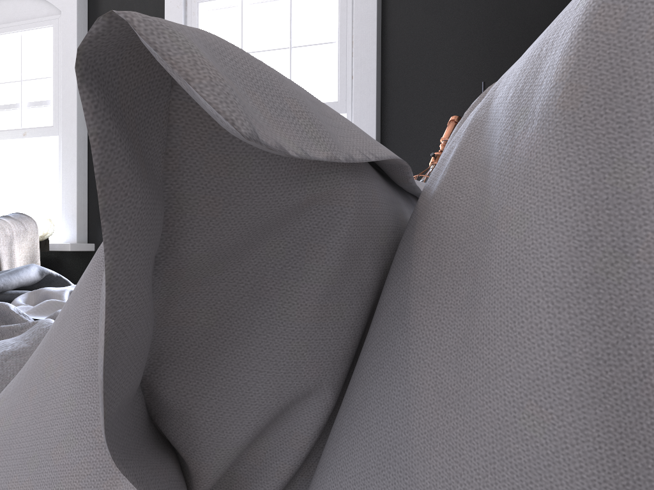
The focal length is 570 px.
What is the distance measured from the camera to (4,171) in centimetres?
553

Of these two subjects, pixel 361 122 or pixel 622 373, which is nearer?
pixel 622 373

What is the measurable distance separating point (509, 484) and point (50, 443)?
32 centimetres

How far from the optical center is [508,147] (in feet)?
0.92

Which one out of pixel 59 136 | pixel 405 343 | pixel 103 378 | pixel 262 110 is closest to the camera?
pixel 262 110

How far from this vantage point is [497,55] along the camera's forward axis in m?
4.00

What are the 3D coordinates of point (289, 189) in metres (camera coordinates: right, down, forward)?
(-0.02, -0.03, 0.29)

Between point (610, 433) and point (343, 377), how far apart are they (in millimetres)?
170

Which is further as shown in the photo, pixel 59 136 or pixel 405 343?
pixel 59 136

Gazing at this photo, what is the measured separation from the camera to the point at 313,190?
0.30 m

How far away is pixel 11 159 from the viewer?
5.50 meters

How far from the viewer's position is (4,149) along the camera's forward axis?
218 inches

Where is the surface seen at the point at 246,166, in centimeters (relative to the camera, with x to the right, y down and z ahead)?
(-4, -4, 27)

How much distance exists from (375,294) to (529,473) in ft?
0.51

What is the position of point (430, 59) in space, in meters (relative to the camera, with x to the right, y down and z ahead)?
(0.76, -1.44, 4.16)

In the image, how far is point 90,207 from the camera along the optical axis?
5224mm

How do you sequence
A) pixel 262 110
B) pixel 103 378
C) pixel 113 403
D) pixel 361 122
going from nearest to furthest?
pixel 262 110 < pixel 103 378 < pixel 113 403 < pixel 361 122

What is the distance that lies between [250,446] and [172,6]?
5.05 meters

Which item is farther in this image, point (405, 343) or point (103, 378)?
point (405, 343)

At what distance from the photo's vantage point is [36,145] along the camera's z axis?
5.40 m

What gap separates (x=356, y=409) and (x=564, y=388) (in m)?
0.13

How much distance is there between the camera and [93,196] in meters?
5.21

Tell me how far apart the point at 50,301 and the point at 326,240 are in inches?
55.6
